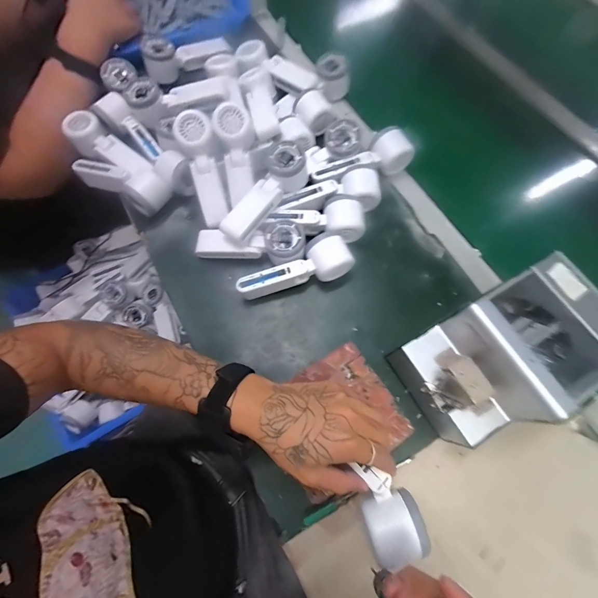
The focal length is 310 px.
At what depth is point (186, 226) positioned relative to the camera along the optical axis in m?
0.490

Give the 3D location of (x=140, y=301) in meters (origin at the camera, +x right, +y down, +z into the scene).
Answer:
(-0.372, 0.007, 0.720)

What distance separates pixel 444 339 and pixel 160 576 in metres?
0.387

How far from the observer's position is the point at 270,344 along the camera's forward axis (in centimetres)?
42.8

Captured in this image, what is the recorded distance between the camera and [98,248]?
0.727m

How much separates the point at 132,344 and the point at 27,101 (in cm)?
45.8

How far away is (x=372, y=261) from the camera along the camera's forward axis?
0.479 m

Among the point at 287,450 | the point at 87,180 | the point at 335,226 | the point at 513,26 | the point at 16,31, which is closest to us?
the point at 287,450

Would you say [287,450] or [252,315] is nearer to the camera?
[287,450]

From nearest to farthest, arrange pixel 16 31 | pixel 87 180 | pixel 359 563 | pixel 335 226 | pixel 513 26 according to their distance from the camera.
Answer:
pixel 359 563 → pixel 335 226 → pixel 87 180 → pixel 16 31 → pixel 513 26

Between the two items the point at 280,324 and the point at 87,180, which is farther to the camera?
the point at 87,180

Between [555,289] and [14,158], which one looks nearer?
[555,289]

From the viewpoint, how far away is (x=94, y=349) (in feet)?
1.025

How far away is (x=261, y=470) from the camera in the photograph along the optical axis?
375mm

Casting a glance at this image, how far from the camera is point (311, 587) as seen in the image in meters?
0.344

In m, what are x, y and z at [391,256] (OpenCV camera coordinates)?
(0.145, -0.067, 0.481)

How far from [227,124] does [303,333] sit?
325mm

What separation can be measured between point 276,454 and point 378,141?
0.467m

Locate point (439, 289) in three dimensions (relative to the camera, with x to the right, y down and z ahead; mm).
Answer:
(209, -14, 455)

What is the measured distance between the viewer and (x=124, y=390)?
31.4cm

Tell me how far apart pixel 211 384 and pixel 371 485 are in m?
0.190

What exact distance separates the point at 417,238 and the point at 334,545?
16.88 inches

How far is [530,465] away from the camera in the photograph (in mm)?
375
